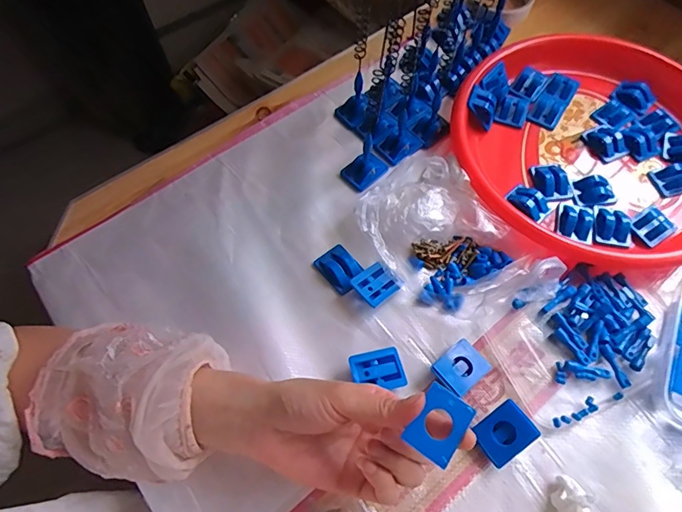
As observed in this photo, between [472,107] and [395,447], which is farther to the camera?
[472,107]

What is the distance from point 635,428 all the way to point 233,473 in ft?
1.09

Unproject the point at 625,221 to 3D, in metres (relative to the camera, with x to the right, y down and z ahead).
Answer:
(0.281, -0.034, 0.434)

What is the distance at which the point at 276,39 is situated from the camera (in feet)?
3.89

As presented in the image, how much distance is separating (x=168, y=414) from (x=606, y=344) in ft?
1.19

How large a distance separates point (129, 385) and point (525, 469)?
306 millimetres

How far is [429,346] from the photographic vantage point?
15.65 inches

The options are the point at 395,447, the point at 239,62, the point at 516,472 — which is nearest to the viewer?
the point at 395,447

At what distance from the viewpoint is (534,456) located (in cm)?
35.8

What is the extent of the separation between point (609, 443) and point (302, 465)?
0.821 feet

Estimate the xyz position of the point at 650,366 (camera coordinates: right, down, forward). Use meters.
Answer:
(0.271, 0.096, 0.386)

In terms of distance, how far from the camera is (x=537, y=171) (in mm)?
466

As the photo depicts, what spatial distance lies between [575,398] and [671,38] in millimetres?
516

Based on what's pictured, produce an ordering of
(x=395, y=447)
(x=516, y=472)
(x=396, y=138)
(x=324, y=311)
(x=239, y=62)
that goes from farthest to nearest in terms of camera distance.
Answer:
(x=239, y=62)
(x=396, y=138)
(x=324, y=311)
(x=516, y=472)
(x=395, y=447)

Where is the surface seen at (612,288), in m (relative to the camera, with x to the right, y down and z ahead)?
(0.254, 0.030, 0.411)

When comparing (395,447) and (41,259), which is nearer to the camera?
(395,447)

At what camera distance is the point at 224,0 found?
3.804 feet

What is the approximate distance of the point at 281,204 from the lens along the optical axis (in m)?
0.46

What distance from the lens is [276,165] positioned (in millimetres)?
485

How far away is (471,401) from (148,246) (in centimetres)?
33.5

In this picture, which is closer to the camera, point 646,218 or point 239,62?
point 646,218

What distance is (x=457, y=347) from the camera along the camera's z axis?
38.2 centimetres

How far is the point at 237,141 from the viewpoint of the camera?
50.0 centimetres
